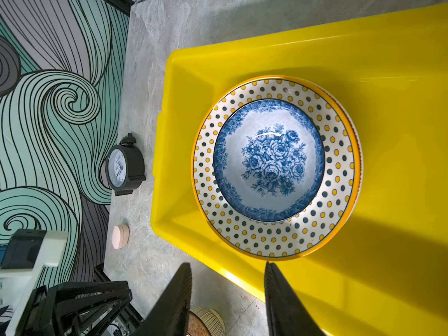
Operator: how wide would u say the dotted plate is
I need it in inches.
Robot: approximately 8 in
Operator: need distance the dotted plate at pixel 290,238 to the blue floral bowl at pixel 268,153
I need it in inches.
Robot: approximately 4 in
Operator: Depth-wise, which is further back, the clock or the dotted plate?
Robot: the clock
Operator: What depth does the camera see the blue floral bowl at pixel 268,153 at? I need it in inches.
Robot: approximately 9 in
